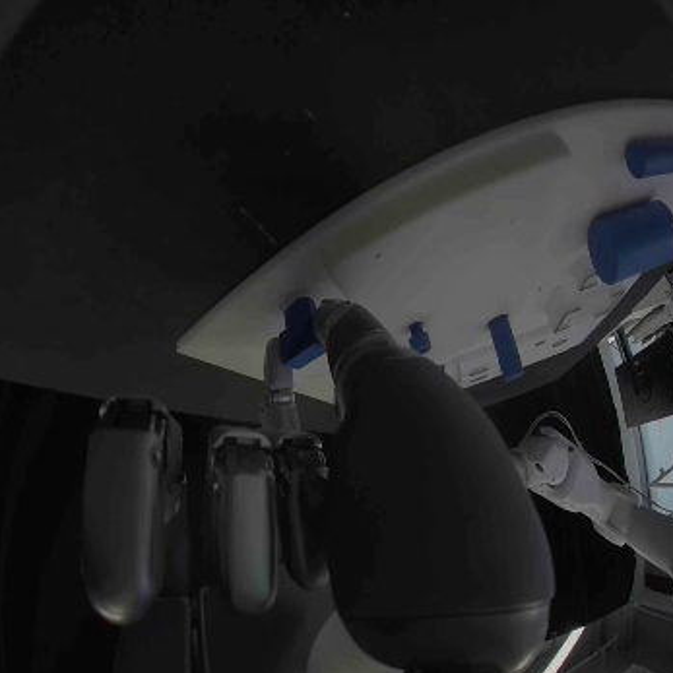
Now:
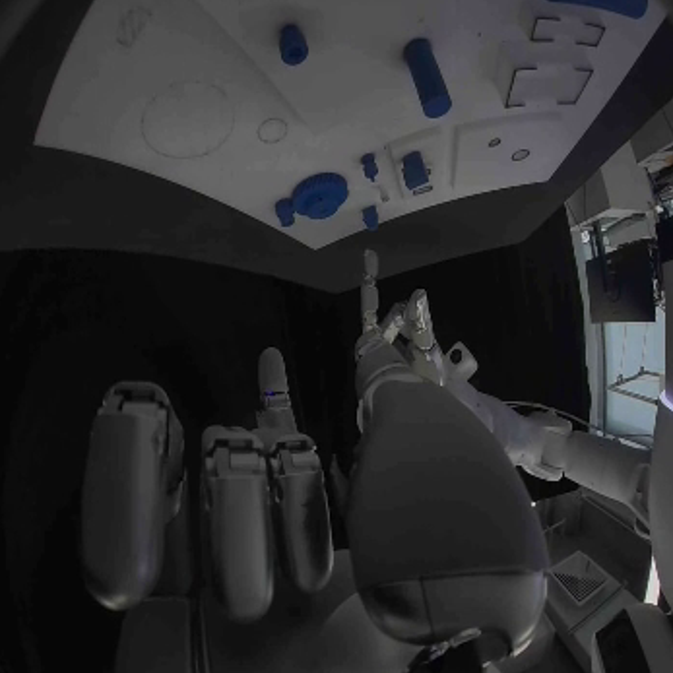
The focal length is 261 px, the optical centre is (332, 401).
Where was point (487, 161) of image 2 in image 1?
[533, 351]
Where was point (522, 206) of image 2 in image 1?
[558, 362]
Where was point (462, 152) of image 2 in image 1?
hidden
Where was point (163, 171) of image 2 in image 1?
hidden
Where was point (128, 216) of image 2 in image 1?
[236, 402]
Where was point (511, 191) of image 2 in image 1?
[549, 357]
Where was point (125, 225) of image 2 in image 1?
[230, 407]
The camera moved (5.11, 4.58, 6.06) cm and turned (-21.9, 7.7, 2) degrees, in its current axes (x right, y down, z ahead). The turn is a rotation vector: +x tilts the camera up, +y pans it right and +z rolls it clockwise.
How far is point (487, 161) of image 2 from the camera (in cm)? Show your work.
Same point in image 1: (533, 351)
Lens distortion: too large to triangulate
Depth by eye ≈ 21.5 cm
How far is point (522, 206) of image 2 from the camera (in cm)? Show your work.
Same point in image 1: (558, 362)
Lens distortion: too large to triangulate
Depth by eye ≈ 34.5 cm
